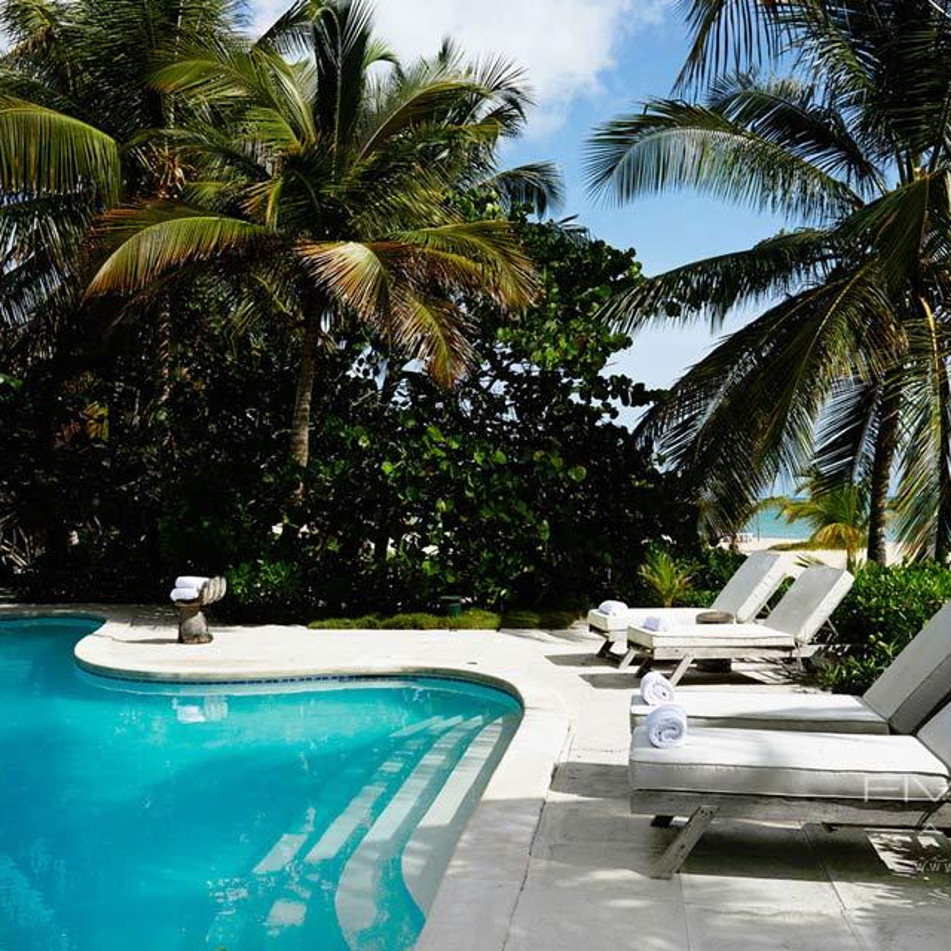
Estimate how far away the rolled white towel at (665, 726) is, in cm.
403.5
